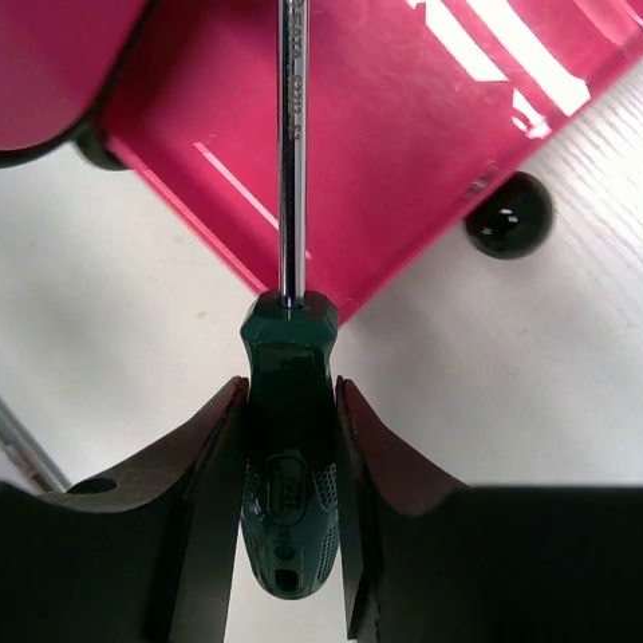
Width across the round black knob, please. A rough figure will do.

Roughly 28 mm.

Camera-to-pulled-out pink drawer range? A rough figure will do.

About 190 mm from the camera.

